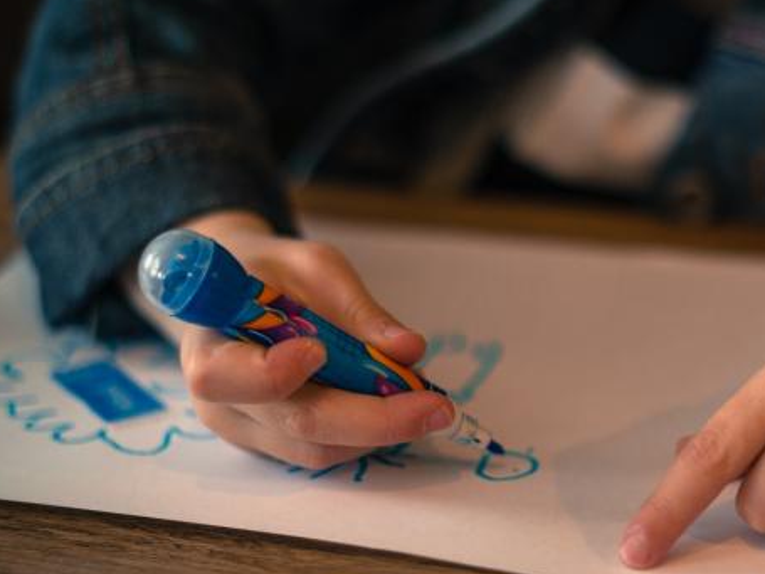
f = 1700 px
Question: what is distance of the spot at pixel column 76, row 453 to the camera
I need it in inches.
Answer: 19.5 inches

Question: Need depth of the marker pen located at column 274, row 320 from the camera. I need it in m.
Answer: 0.448 metres

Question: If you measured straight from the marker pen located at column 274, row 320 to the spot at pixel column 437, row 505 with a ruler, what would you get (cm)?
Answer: 6.9 centimetres

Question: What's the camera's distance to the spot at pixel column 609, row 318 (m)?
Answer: 0.596 metres

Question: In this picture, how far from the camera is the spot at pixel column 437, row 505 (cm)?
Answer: 46.9 centimetres

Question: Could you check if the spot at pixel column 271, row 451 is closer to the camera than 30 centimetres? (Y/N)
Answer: N

